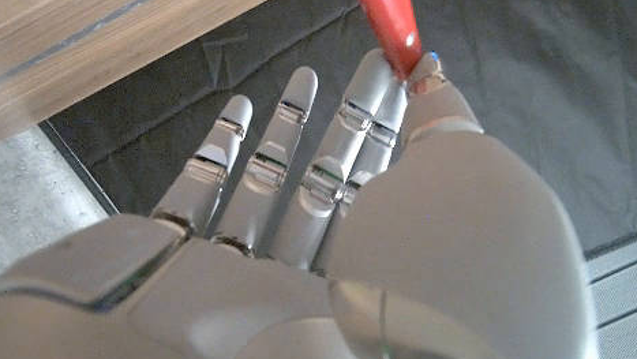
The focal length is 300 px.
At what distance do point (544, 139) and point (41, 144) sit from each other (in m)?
1.136

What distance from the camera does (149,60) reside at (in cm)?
58.8

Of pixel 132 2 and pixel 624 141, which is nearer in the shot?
pixel 132 2

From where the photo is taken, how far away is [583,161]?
72.9 cm

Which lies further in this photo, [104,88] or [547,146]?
[547,146]

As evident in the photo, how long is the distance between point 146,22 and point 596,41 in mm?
871

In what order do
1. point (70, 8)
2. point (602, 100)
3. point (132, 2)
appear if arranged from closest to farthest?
1. point (70, 8)
2. point (132, 2)
3. point (602, 100)

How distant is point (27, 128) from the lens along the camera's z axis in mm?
622

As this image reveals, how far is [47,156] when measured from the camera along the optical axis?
66.8 centimetres

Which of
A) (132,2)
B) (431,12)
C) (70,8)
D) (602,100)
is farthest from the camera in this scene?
(602,100)

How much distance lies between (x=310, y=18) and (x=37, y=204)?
0.659 meters

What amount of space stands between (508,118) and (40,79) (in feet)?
2.837

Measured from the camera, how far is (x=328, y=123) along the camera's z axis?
68.0cm

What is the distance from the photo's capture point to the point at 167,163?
0.687 meters

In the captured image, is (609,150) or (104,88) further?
(609,150)

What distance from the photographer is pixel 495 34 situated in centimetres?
64.7

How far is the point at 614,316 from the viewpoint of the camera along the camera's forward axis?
1.305 meters

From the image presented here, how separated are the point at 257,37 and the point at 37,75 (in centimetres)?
35.9

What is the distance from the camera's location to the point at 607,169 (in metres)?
0.735

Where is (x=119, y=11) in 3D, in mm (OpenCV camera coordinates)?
(-234, -181, 359)

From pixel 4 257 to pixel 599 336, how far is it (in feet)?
6.376

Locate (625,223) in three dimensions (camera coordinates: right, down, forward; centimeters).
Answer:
(78.7, 10.4, 77.7)

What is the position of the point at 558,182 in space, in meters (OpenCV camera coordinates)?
(0.585, 0.007, 0.741)
